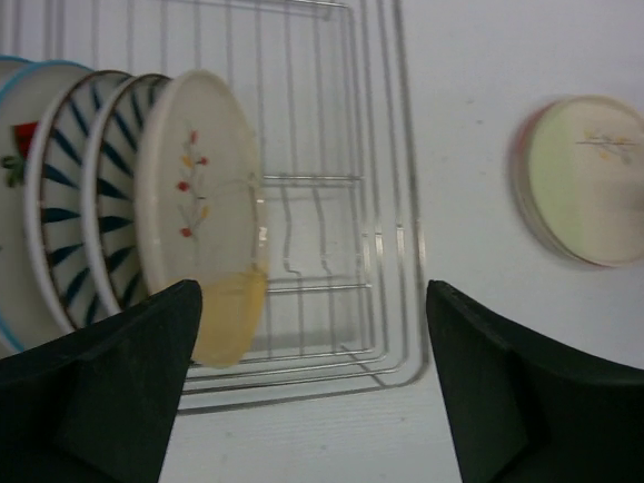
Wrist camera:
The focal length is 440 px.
Give me the depth of the point at column 71, row 179. Round it.
Answer:
0.24 meters
At which pixel can you see the foremost sprigged plate, and how far away, in m? It may not be in the frame, in which case answer 'none'.
Answer:
column 198, row 191, 0.27 meters
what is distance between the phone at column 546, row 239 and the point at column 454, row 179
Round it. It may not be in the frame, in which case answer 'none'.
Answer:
none
